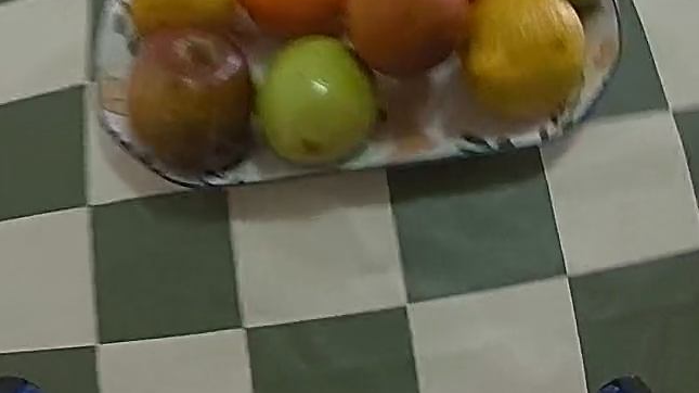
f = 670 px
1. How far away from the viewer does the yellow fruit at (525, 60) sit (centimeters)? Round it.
27 cm
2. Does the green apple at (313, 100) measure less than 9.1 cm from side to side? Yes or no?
yes
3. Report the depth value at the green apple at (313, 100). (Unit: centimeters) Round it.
28 cm
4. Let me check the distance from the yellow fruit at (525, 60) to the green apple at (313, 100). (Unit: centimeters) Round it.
9 cm
